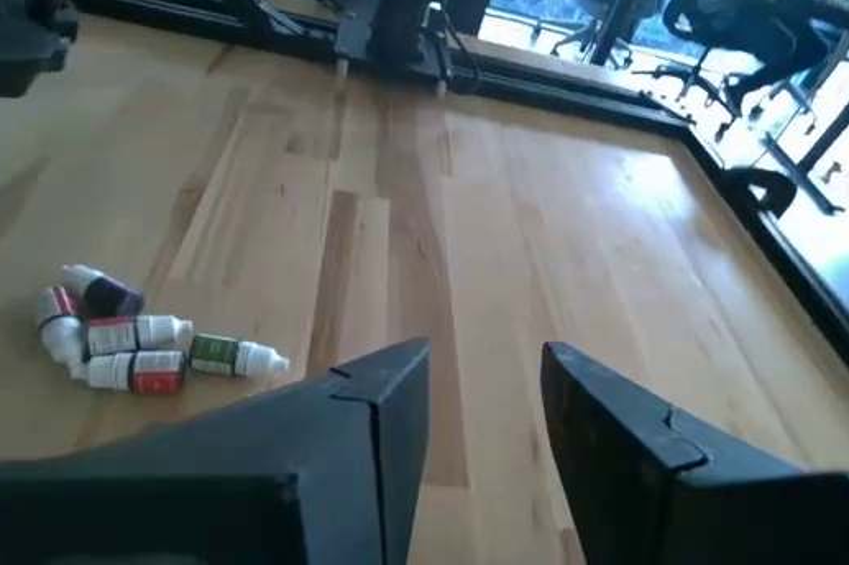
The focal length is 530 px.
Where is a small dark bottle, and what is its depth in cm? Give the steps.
Location: (109, 299)
Edge pixels: (64, 275), (136, 314)
Span in pixels = √((136 - 64)² + (314 - 275)²) = 82 px
Actual span ≈ 4.5 cm
Depth = focal length × actual span / span in pixels = 530 × 4.5 / 82 = 29.1 cm
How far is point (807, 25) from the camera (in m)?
2.66
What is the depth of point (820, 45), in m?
2.69
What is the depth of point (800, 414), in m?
0.37
